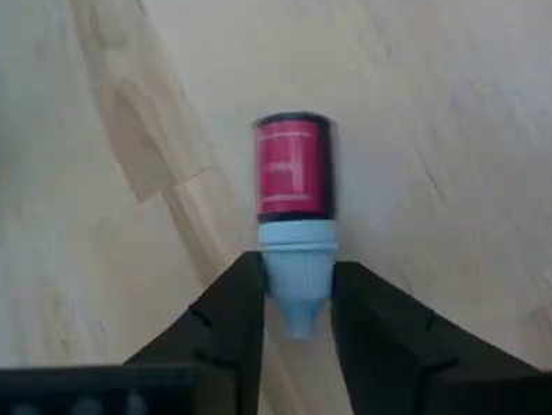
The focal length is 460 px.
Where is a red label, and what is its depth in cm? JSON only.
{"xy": [290, 169], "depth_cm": 9.9}
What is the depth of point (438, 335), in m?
0.069
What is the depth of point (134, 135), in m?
0.117
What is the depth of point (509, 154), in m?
0.111
